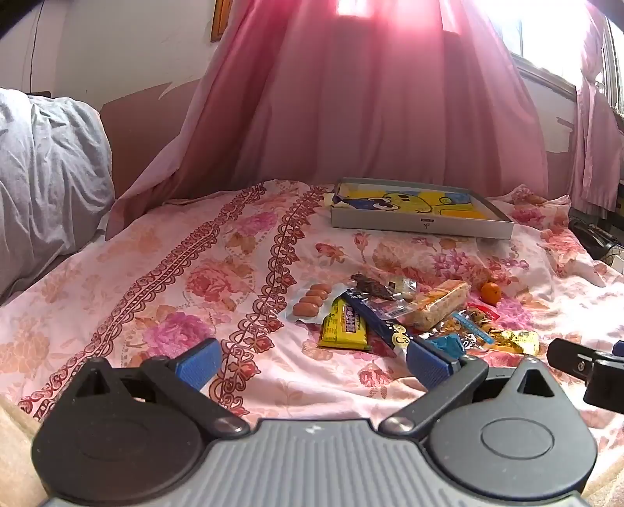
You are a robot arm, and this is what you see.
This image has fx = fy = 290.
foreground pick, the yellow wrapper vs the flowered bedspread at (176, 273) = yellow wrapper
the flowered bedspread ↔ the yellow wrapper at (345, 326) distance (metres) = 0.261
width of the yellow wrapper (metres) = 0.051
